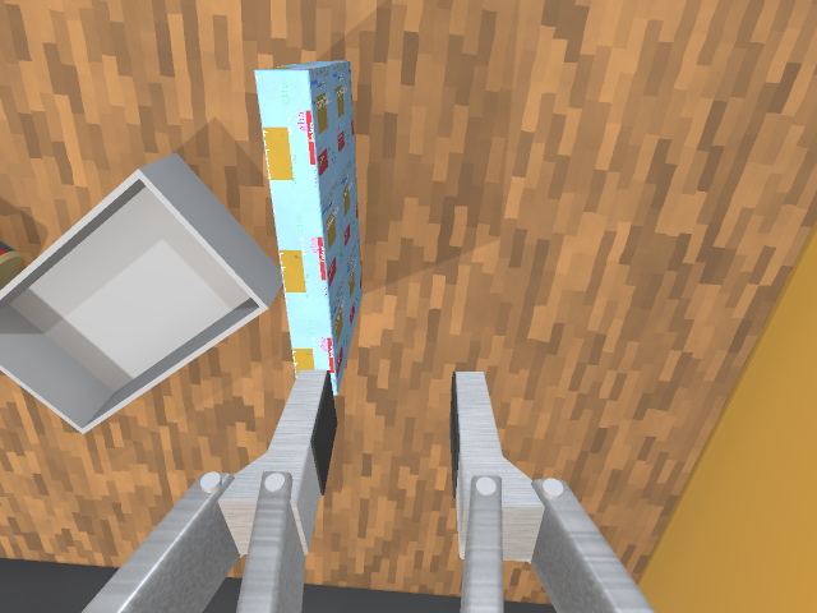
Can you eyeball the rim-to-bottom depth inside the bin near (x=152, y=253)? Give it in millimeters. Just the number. 66
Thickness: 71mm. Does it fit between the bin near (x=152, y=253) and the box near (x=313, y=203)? No
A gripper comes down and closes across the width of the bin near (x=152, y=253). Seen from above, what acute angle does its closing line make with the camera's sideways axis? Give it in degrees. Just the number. 51
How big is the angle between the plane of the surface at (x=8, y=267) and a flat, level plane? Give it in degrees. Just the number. 90
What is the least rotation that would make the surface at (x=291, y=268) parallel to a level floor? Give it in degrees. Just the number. 0
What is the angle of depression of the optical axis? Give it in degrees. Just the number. 62
